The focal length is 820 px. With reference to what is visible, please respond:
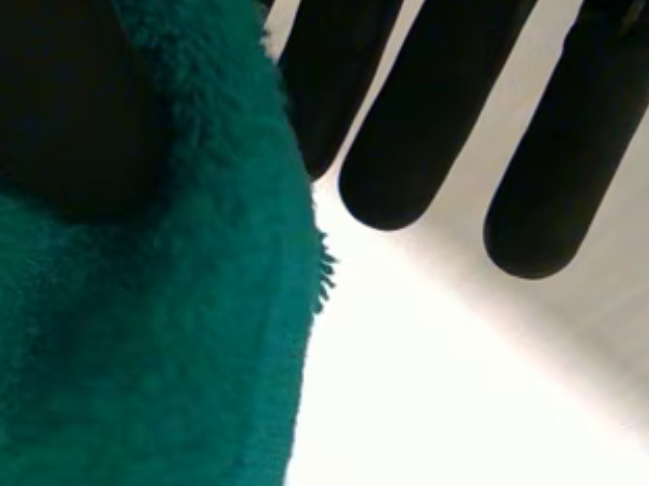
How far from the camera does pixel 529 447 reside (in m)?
0.417

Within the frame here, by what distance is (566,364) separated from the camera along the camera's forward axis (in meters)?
0.547

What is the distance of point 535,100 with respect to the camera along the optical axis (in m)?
0.557

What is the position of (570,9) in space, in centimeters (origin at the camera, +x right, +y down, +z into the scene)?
(15.9, -15.2, 54.1)

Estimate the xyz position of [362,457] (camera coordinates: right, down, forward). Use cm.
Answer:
(1.5, 8.8, 33.6)

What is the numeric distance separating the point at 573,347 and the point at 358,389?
0.732 feet

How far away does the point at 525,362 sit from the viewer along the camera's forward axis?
512 mm

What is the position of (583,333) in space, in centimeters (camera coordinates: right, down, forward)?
(16.9, 5.9, 54.4)

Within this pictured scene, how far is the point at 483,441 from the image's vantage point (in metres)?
0.399

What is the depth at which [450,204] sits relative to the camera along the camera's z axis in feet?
1.957

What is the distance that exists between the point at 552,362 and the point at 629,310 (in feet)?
0.189

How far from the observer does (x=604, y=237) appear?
53.4 centimetres

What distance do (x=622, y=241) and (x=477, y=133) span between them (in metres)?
0.123

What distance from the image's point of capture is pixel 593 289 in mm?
539

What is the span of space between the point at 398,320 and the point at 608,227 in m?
0.161

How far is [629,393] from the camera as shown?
52.9 centimetres
